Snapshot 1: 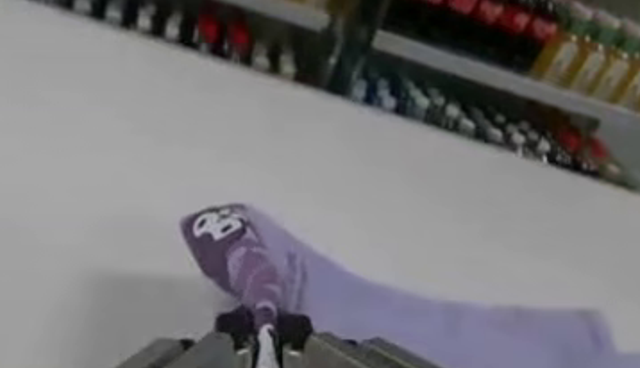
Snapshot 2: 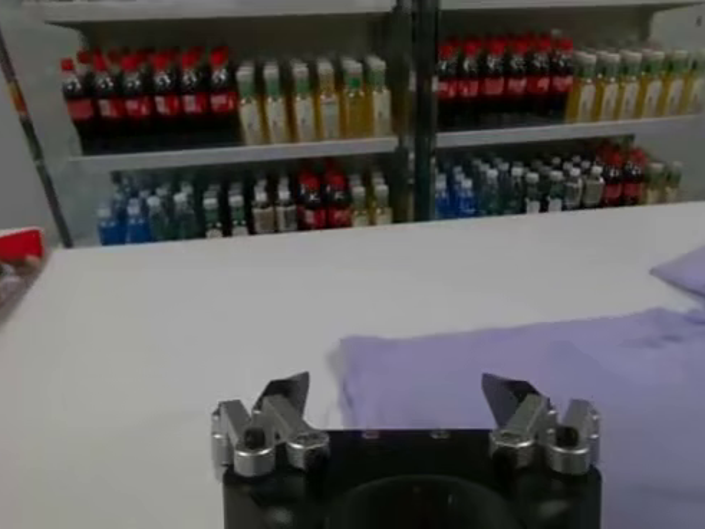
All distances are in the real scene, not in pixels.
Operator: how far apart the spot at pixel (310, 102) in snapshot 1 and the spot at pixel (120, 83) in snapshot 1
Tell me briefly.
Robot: 19.6 cm
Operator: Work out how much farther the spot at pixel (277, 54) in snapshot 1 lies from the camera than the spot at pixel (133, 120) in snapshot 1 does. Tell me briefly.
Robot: by 109.3 cm
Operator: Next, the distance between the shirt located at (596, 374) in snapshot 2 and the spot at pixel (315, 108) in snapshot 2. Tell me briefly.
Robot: Roughly 113.0 cm.
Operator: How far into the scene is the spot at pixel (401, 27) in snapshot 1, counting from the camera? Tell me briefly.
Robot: About 144.6 cm.
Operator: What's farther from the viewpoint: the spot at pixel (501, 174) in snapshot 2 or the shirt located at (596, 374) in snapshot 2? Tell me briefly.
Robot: The spot at pixel (501, 174) in snapshot 2 is further.
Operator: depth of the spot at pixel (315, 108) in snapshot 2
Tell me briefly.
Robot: About 132.2 cm from the camera.
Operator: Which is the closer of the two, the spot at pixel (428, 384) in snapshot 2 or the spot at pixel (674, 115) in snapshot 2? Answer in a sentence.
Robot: It looks like the spot at pixel (428, 384) in snapshot 2 is nearer.
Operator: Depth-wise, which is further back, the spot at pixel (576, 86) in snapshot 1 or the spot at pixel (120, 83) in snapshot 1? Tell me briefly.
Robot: The spot at pixel (576, 86) in snapshot 1, by depth.
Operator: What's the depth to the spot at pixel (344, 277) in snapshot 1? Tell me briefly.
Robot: Maybe 34.9 cm.
